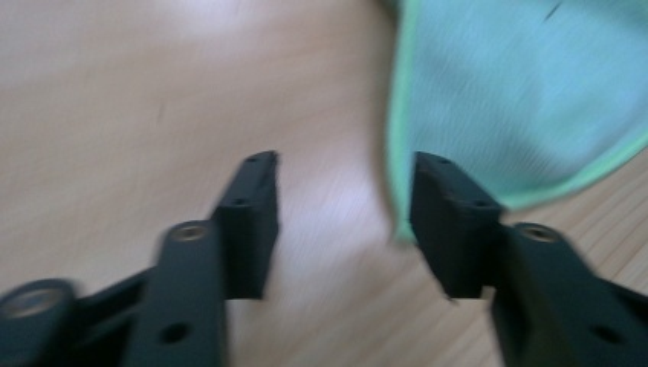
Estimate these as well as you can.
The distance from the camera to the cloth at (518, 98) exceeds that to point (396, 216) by 2.7 cm.
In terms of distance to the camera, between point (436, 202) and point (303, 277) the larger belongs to point (303, 277).
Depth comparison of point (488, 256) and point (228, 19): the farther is point (228, 19).
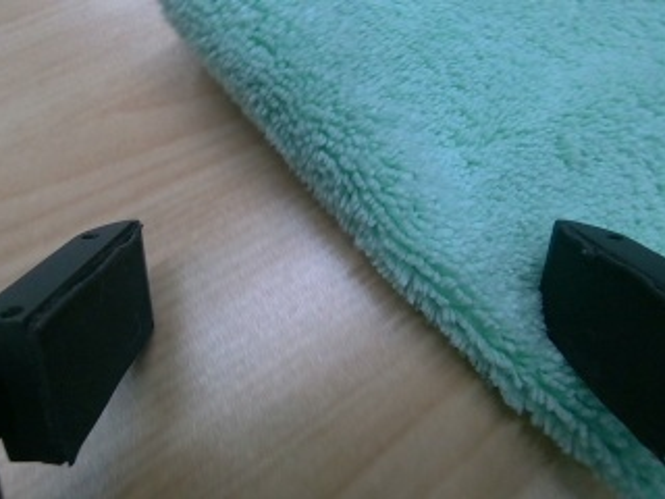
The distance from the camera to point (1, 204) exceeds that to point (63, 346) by 4.2 cm.
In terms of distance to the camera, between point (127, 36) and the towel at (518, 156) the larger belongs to point (127, 36).
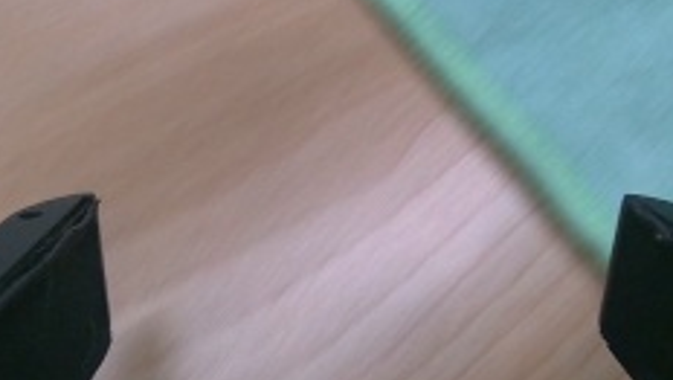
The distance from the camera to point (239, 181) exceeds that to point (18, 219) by 4.9 cm.
